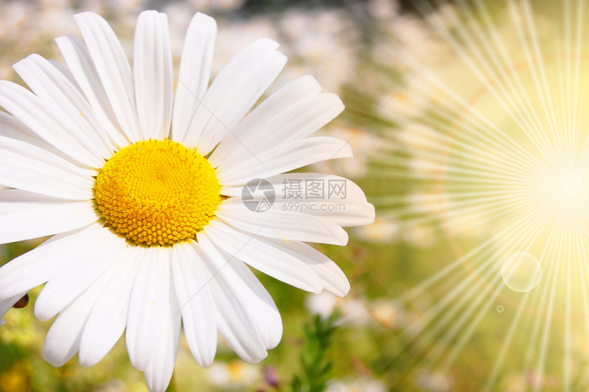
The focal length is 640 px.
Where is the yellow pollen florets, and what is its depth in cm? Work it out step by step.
Pixel: (157, 192)
Opposite edges: (94, 190), (220, 194)
Apparent size = √((220 - 94)² + (194 - 190)²) = 126 px
Physical size ≈ 1.6 cm
Distance from the camera = focal length × physical size / apparent size = 640 × 1.6 / 126 = 8.1 cm
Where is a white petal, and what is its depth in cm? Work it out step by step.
Pixel: (316, 199)
Opposite edges: (224, 188), (373, 207)
Apparent size = √((373 - 224)² + (207 - 188)²) = 150 px
Physical size ≈ 1.9 cm
Distance from the camera = focal length × physical size / apparent size = 640 × 1.9 / 150 = 8.1 cm
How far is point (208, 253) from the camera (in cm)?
8.0
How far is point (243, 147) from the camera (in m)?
0.086
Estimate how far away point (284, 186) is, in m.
0.083
